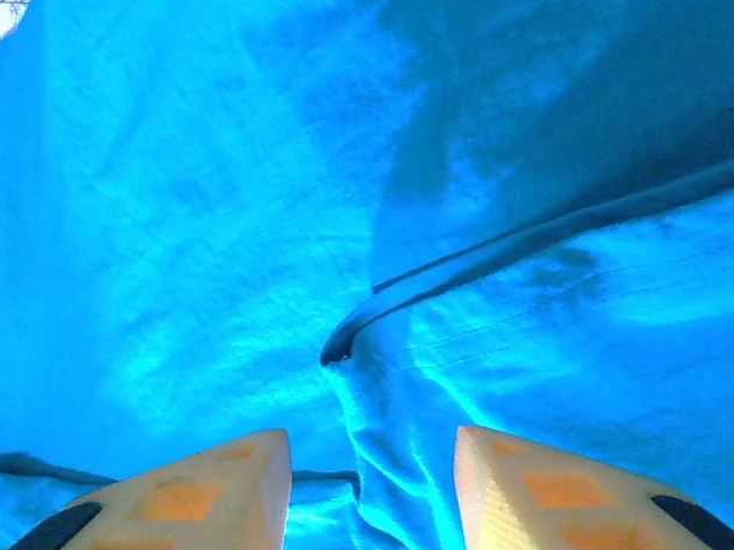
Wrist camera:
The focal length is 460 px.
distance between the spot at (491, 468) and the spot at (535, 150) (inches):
3.2
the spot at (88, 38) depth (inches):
6.4
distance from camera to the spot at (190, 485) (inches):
2.8
